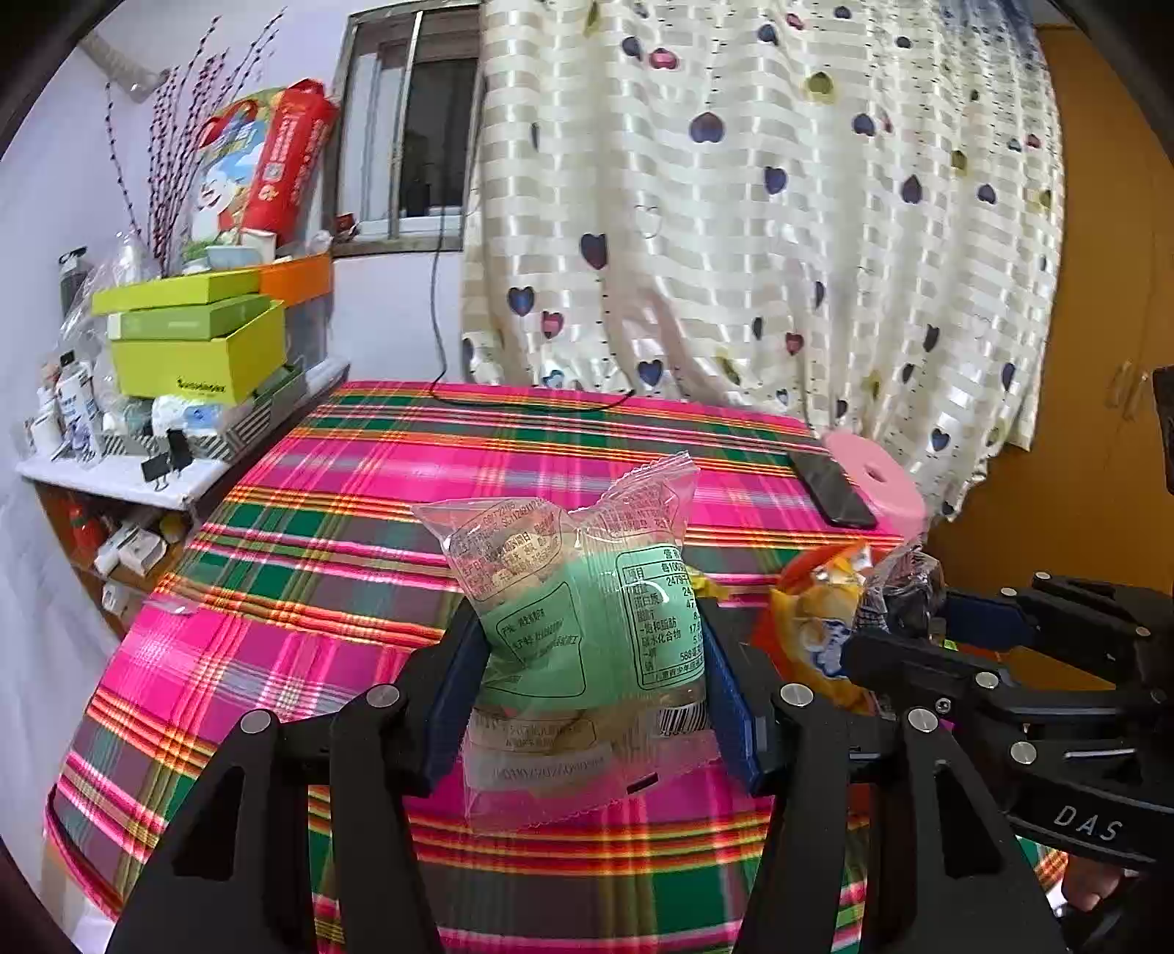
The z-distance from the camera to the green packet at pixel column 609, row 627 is 95 millimetres.
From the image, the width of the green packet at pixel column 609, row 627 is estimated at 48 millimetres.
